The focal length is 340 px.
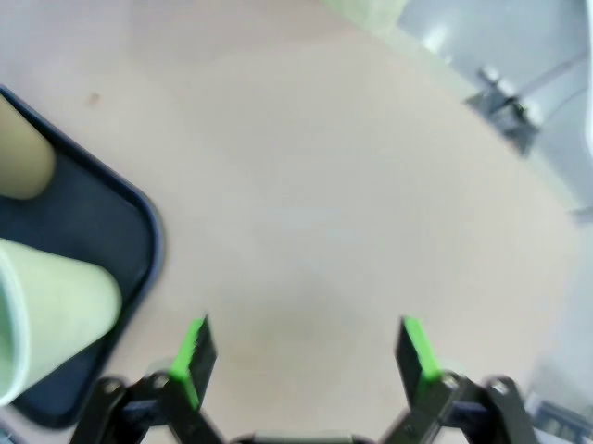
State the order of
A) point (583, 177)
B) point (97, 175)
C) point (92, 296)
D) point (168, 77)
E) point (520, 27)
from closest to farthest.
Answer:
point (92, 296) → point (97, 175) → point (168, 77) → point (583, 177) → point (520, 27)

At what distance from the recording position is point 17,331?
0.104 meters

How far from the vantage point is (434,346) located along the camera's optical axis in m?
0.300

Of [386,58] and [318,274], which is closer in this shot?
[318,274]

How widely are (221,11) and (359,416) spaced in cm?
43.7

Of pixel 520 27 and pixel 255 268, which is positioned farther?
pixel 520 27

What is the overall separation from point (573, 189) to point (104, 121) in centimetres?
205.7

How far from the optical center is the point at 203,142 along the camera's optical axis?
28.3 centimetres

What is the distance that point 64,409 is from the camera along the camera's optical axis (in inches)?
9.04

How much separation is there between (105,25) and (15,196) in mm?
209

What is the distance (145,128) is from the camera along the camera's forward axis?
27.5 centimetres

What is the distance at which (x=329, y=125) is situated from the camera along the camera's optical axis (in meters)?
0.305

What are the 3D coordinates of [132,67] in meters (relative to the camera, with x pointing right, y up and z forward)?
(-0.164, 0.164, 0.278)

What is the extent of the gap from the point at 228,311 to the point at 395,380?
171 mm

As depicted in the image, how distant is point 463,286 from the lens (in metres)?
0.313

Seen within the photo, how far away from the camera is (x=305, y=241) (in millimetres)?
289

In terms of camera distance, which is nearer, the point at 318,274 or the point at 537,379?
the point at 318,274

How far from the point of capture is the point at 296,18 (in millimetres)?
314

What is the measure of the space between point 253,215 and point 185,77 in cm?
15.2

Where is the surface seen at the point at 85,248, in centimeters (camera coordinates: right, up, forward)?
(-18.5, -1.4, 25.2)

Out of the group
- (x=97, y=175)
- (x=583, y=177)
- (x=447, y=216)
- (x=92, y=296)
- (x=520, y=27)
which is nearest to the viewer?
(x=92, y=296)

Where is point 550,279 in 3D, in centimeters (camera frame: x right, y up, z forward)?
(32.4, -6.0, 33.9)

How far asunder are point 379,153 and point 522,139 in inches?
38.61
